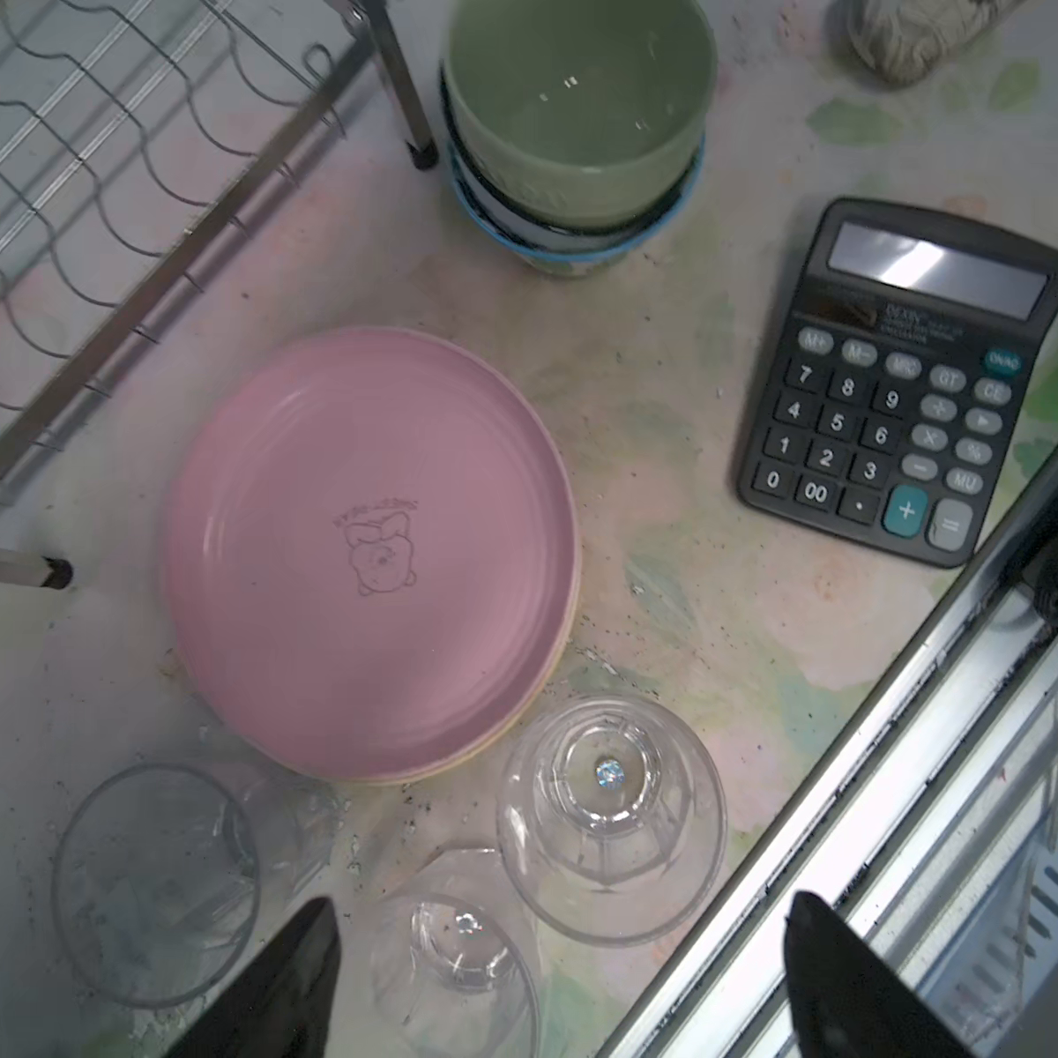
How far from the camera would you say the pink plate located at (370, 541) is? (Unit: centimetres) Approx. 30.4 centimetres.
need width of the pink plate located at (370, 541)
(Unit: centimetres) Approx. 20.2 centimetres.
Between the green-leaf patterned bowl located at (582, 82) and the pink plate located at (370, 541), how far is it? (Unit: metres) Approx. 0.224 metres.
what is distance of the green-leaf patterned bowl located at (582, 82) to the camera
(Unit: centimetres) Approx. 27.0 centimetres.
